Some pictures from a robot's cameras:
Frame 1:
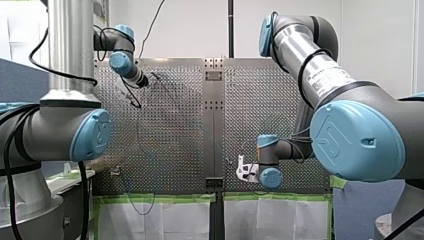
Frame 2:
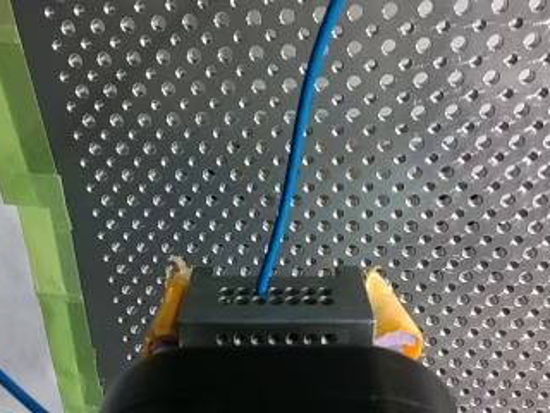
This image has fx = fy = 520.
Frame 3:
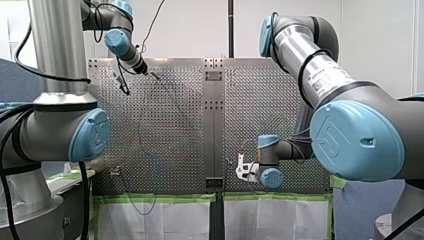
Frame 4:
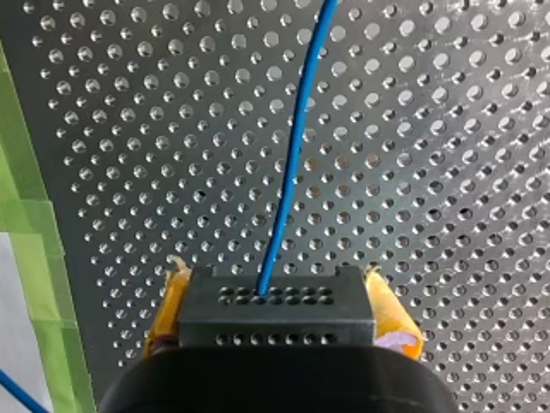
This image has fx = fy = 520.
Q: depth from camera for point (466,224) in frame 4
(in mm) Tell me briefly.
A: I'd say 353mm.
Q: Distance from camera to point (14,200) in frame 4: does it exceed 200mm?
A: yes
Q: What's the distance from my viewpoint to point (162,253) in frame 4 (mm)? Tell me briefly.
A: It's 388mm away.
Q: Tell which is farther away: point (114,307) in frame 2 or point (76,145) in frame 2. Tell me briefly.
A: That would be point (114,307) in frame 2.
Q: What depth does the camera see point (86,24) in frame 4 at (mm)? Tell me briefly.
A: Estimated at 325mm.
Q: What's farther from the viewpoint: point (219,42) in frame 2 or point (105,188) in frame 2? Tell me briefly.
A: Point (105,188) in frame 2 is deeper.
